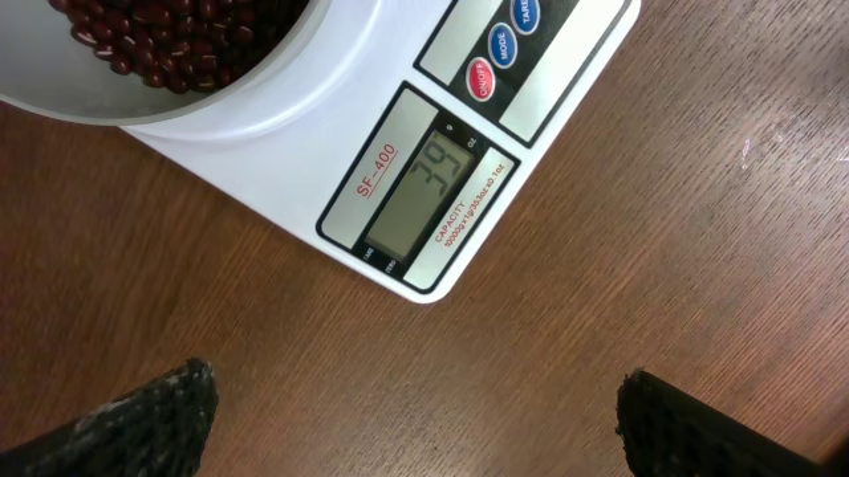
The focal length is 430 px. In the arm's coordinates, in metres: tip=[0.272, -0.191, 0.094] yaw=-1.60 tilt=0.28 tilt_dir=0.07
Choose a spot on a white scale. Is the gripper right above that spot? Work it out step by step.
White scale: at (378, 145)
Going straight down, the gripper lands at: (429, 283)
Error right in the image ≈ -0.020 m
Error up in the image ≈ 0.056 m
Image right, in the arm's axes = (cos(yaw), sin(yaw)) = (cos(-1.60), sin(-1.60)) = (-0.029, -1.000)
Image up, in the arm's axes = (-sin(yaw), cos(yaw)) = (1.000, -0.029)
Move = error right × image right + error up × image up = -0.020 × (-0.029, -1.000) + 0.056 × (1.000, -0.029) = (0.057, 0.018) m
Target = tip + move = (0.272, -0.191) + (0.057, 0.018) = (0.329, -0.173) m
Distance to move = √(0.057² + 0.018²) = 0.060 m
Lined up (within 0.02 m)? 0.060 ≥ 0.02, so no
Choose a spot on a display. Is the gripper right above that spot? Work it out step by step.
Display: at (438, 170)
Going straight down, the gripper lands at: (429, 283)
Error right in the image ≈ 0.003 m
Error up in the image ≈ 0.046 m
Image right, in the arm's axes = (cos(yaw), sin(yaw)) = (cos(-1.60), sin(-1.60)) = (-0.029, -1.000)
Image up, in the arm's axes = (-sin(yaw), cos(yaw)) = (1.000, -0.029)
Move = error right × image right + error up × image up = 0.003 × (-0.029, -1.000) + 0.046 × (1.000, -0.029) = (0.046, -0.004) m
Target = tip + move = (0.272, -0.191) + (0.046, -0.004) = (0.318, -0.195) m
Distance to move = √(0.046² + (-0.004)²) = 0.046 m
Lined up (within 0.02 m)? 0.046 ≥ 0.02, so no
